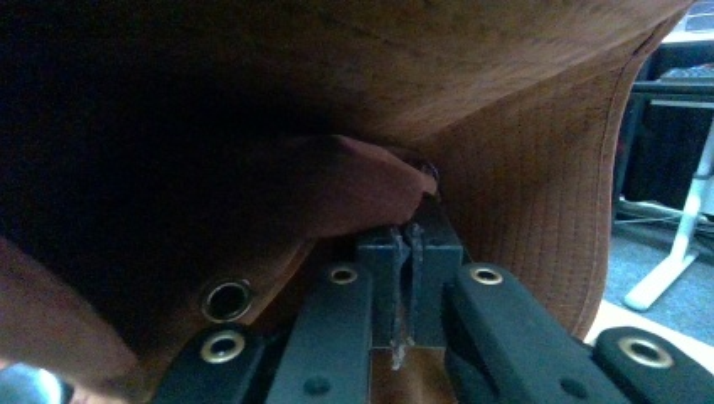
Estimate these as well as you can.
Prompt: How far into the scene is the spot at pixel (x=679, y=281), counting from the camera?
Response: 140 cm

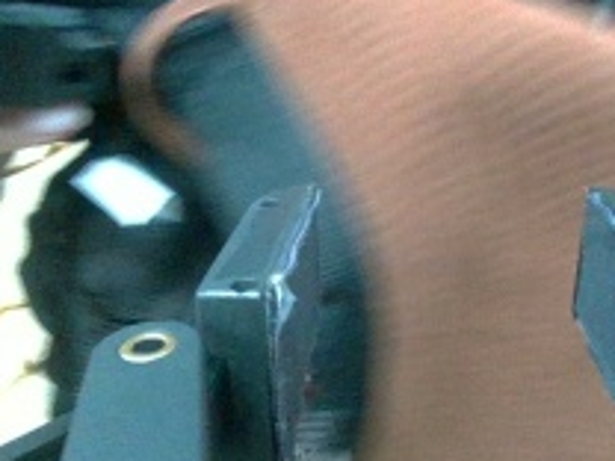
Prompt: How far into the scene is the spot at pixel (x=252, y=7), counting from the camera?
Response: 20 cm

